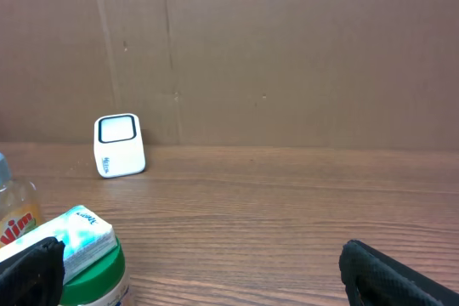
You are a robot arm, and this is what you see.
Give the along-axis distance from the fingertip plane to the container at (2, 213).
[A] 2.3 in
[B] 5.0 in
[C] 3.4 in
[B] 5.0 in
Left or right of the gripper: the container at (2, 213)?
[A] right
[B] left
[B] left
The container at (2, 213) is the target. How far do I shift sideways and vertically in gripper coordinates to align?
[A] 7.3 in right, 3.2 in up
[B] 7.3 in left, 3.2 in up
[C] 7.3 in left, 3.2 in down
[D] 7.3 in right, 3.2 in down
[C] 7.3 in left, 3.2 in down
